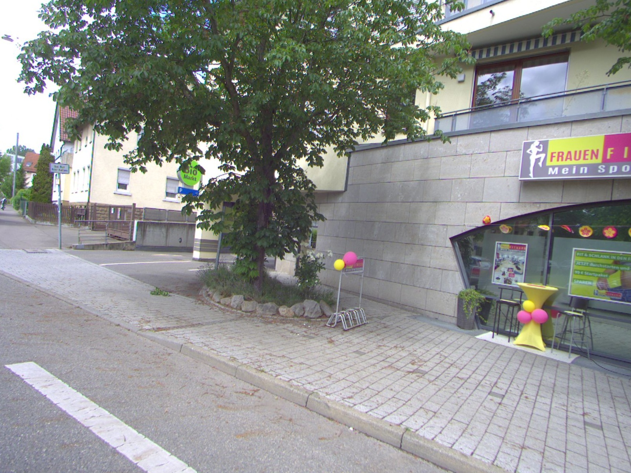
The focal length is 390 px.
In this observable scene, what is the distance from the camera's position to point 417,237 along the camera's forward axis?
385 inches

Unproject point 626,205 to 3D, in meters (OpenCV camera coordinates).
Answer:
(5.50, -0.52, 7.10)

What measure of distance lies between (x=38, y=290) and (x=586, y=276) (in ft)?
33.9

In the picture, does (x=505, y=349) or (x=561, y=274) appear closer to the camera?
(x=505, y=349)

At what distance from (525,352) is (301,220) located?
4657mm

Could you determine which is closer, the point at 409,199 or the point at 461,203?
the point at 461,203

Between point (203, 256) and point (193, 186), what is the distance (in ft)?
9.17

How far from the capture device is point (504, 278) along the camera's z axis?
8.36 metres

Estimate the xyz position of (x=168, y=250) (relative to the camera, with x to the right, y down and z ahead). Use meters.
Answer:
(-7.17, 0.65, 18.68)

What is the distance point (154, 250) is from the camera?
17745 millimetres

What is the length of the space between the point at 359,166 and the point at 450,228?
11.7 feet

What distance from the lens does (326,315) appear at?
781cm

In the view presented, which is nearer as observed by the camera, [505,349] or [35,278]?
[505,349]

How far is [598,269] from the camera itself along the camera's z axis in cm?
730

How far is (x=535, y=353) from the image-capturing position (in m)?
7.02

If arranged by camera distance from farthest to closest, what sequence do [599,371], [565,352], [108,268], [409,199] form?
1. [108,268]
2. [409,199]
3. [565,352]
4. [599,371]

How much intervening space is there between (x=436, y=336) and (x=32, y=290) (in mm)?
7747

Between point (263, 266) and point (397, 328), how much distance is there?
10.1 ft

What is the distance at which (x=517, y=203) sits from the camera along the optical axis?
8.18 meters

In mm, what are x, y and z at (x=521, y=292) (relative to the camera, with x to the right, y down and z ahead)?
(4201, 1106, 8040)

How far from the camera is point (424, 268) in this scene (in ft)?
31.3

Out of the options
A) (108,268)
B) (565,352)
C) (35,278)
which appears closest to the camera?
(565,352)

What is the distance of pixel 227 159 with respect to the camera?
8.43 m
